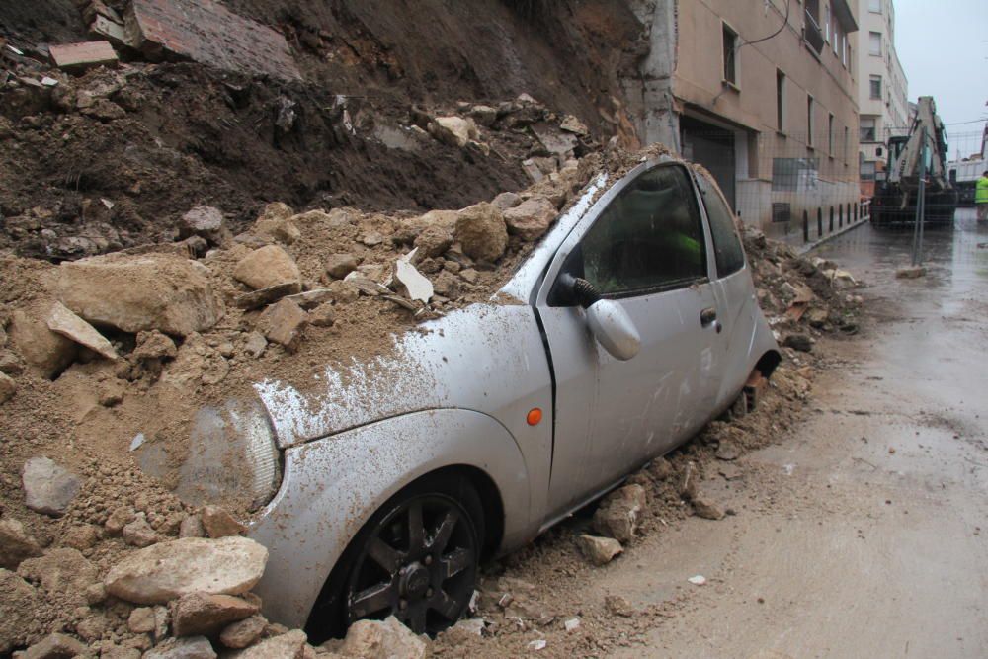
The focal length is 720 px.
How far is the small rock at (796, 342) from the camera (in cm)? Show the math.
Opposite edges: (785, 336), (813, 348)
Actual size ~ 28.6 cm
Apparent size = sqrt((813 - 785)**2 + (348 - 336)**2) = 30 px
Depth = focal length * actual size / apparent size = 720 * 28.6 / 30 = 686.4 cm
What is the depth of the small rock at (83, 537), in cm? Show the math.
Opposite edges: (62, 538), (100, 538)
Actual size ~ 9.8 cm
Apparent size = 100 - 62 = 38 px
Depth = focal length * actual size / apparent size = 720 * 9.8 / 38 = 185.7 cm
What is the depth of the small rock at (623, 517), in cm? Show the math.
Opposite edges: (639, 483), (617, 540)
Actual size ~ 27.0 cm
Apparent size = sqrt((639 - 617)**2 + (540 - 483)**2) = 61 px
Depth = focal length * actual size / apparent size = 720 * 27.0 / 61 = 318.7 cm
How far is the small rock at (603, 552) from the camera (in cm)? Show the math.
Opposite edges: (578, 544), (623, 552)
Actual size ~ 19.2 cm
Apparent size = sqrt((623 - 578)**2 + (552 - 544)**2) = 46 px
Depth = focal length * actual size / apparent size = 720 * 19.2 / 46 = 300.5 cm
